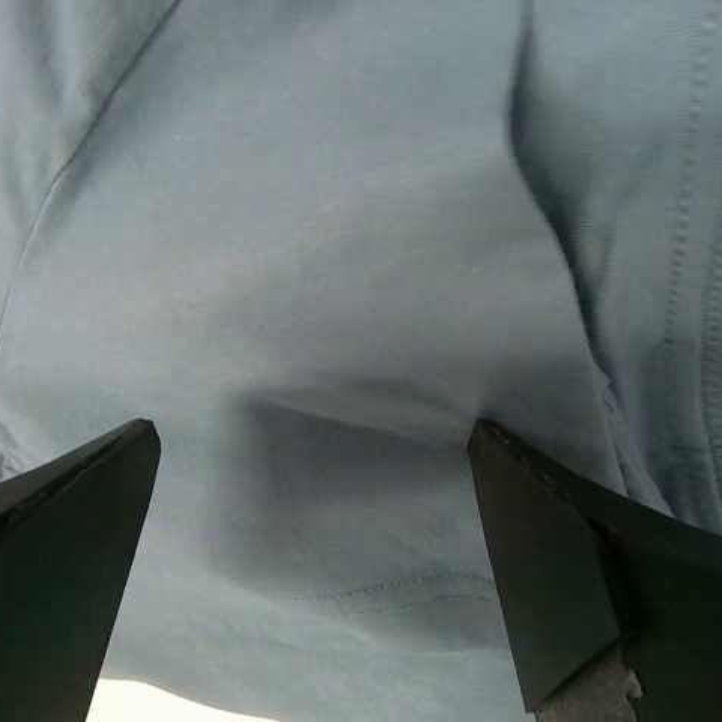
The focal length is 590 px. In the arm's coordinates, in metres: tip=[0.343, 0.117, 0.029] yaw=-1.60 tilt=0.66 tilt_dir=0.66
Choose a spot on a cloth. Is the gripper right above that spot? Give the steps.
Cloth: at (310, 331)
Spot straight below the gripper: (341, 412)
Error right in the image ~ -0.007 m
Error up in the image ~ 0.024 m
Image right, in the arm's axes = (cos(yaw), sin(yaw)) = (cos(-1.60), sin(-1.60)) = (-0.029, -1.000)
Image up, in the arm's axes = (-sin(yaw), cos(yaw)) = (1.000, -0.029)
Move = error right * image right + error up * image up = -0.007 * (-0.029, -1.000) + 0.024 * (1.000, -0.029) = (0.024, 0.006) m
Goal = tip + move = (0.343, 0.117) + (0.024, 0.006) = (0.367, 0.123) m
Length of the move = sqrt(0.024**2 + 0.006**2) = 0.025 m
Lined up (within 0.02 m)? 0.025 >= 0.02, so no
